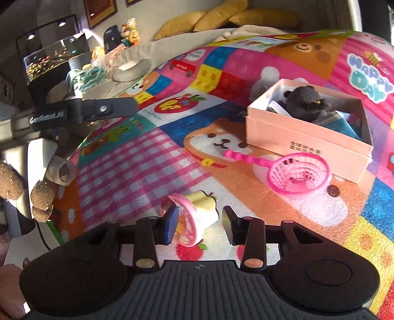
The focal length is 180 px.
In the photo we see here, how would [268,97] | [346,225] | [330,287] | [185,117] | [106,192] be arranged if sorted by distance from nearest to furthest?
[330,287] < [346,225] < [106,192] < [268,97] < [185,117]

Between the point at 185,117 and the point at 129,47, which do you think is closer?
the point at 185,117

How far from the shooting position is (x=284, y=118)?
23.0cm

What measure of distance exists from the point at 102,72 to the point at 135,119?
5.194 feet

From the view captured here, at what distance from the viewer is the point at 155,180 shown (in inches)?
10.36

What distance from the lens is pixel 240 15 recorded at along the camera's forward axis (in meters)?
0.79

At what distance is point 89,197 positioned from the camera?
0.837ft

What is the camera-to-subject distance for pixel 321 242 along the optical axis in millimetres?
62

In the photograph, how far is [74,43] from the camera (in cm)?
171.2

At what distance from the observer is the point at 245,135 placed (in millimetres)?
325

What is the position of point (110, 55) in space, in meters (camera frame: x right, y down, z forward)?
(-0.915, -1.141, 1.481)

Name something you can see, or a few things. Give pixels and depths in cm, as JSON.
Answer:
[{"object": "pink toy strainer", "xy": [295, 172], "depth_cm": 23.8}, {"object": "patterned play mat", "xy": [147, 157], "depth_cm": 30.7}, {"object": "dark plush bear", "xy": [305, 100], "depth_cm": 26.3}, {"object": "pink open box", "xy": [305, 137], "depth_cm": 22.2}]

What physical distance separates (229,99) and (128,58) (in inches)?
56.67

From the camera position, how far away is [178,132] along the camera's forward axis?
359mm

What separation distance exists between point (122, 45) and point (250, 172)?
6.282 ft

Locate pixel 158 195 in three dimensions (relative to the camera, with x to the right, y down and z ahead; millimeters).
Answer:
(-55, 40, 242)

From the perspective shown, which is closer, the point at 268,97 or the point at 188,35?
the point at 268,97

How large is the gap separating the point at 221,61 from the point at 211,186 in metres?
0.43
